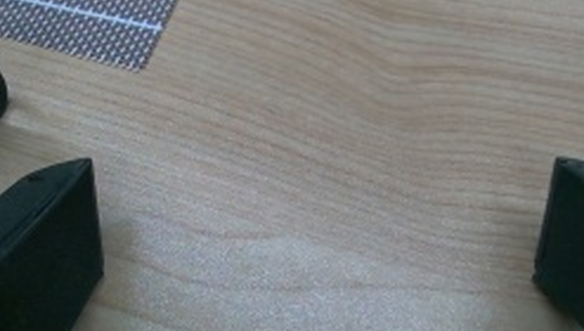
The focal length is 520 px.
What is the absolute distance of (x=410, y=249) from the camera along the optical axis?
0.103 meters

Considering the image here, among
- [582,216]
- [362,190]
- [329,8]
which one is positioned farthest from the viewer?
[329,8]

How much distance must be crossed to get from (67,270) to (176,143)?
0.044 metres

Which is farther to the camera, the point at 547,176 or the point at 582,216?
the point at 547,176

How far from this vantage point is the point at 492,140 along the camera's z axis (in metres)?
0.115

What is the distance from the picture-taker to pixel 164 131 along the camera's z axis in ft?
0.372

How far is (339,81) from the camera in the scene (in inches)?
4.75

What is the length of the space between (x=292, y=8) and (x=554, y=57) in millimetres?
65

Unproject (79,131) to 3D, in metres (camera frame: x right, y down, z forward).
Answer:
(-0.048, -0.008, 0.113)

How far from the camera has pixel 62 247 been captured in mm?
72

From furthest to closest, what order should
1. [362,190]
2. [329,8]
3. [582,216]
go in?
1. [329,8]
2. [362,190]
3. [582,216]

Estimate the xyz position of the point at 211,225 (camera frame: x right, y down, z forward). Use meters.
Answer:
(-0.016, 0.012, 0.104)

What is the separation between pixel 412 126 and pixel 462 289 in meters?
0.037

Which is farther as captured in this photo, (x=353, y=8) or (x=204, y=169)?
(x=353, y=8)

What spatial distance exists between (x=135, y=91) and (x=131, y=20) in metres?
0.022

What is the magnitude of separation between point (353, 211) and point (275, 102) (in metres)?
0.031

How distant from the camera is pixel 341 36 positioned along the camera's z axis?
12.7cm

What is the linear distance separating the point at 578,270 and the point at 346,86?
0.201ft

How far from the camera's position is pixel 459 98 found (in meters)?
0.119

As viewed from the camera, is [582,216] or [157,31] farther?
[157,31]

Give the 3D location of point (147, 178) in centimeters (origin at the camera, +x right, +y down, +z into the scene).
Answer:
(-3.1, 0.3, 10.8)

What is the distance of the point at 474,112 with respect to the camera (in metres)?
0.118

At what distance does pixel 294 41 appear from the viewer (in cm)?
12.5
